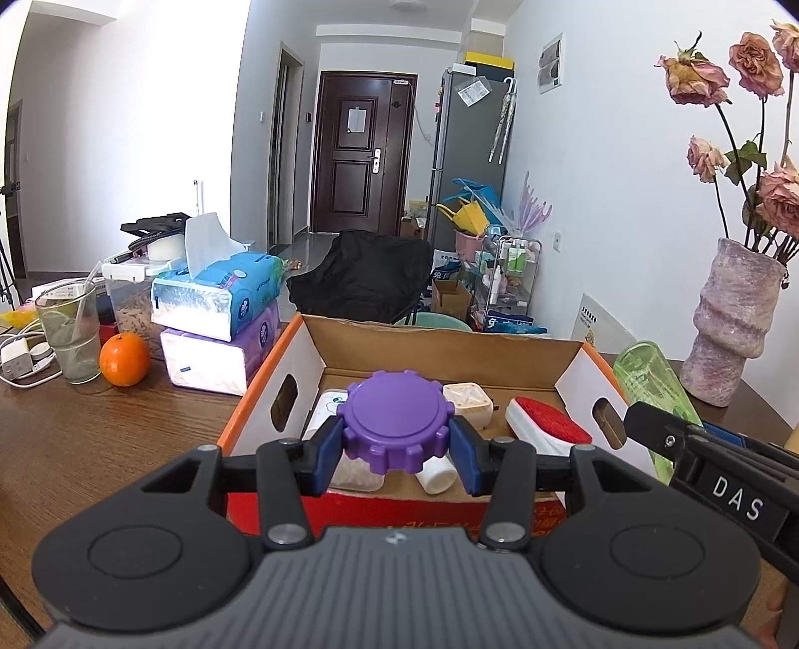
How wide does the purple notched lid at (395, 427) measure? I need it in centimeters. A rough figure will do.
4
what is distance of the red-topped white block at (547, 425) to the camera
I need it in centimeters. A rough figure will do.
26
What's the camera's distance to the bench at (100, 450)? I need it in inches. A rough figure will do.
10
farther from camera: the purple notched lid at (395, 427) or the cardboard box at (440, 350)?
cardboard box
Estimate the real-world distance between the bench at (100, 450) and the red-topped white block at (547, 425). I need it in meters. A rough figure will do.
0.39
